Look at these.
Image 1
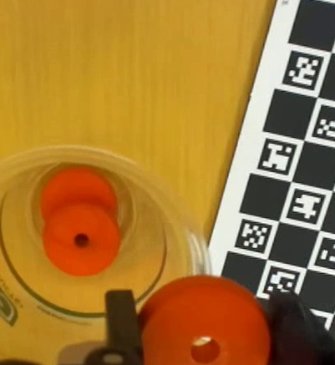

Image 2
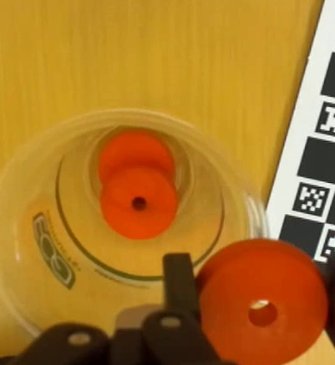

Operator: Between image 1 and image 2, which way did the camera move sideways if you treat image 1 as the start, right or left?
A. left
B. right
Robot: A
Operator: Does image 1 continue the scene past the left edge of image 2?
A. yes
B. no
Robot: B
